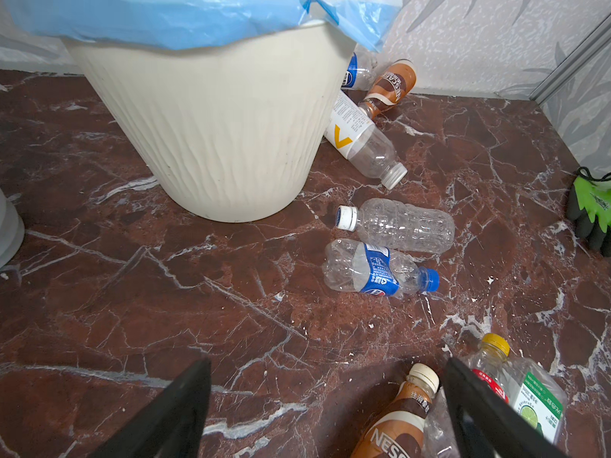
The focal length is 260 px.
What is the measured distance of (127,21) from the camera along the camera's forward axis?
0.125m

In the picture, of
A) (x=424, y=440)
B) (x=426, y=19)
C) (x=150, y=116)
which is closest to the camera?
(x=150, y=116)

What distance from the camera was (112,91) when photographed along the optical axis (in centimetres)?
19.2

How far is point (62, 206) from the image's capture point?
33.0 cm

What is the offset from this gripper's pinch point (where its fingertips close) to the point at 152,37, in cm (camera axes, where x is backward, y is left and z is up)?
(-3.3, 7.8, 13.5)

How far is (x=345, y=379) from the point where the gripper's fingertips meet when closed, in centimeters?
23.8

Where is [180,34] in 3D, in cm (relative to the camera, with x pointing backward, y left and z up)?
(-12.5, 5.8, 8.5)

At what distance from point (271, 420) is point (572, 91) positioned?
943mm

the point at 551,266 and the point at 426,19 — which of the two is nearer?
the point at 551,266

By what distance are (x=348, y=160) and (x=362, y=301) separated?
205mm

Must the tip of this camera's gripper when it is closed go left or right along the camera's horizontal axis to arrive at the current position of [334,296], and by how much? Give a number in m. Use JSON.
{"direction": "right", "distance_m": 0.033}

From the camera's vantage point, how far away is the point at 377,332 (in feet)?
1.068

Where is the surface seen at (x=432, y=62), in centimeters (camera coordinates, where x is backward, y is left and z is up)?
(-54.0, -28.0, 34.3)

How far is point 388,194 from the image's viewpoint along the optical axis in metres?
0.421

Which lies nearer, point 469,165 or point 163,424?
point 163,424

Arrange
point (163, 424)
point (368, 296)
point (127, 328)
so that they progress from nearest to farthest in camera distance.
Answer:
1. point (163, 424)
2. point (127, 328)
3. point (368, 296)

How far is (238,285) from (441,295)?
28.4 centimetres

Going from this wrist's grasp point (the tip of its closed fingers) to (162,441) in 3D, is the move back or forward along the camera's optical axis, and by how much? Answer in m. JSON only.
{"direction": "back", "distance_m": 0.020}

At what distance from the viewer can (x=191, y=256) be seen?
329 mm

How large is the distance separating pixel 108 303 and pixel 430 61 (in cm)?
68.3

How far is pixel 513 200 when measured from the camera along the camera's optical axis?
464 mm

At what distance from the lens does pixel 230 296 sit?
31.7 cm

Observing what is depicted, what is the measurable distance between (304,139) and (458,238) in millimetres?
313

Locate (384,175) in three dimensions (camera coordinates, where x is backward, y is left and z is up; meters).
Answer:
(-0.391, -0.125, 0.078)

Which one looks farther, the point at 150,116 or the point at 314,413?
the point at 314,413

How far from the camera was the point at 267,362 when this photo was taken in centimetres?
29.4

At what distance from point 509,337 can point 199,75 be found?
18.54 inches
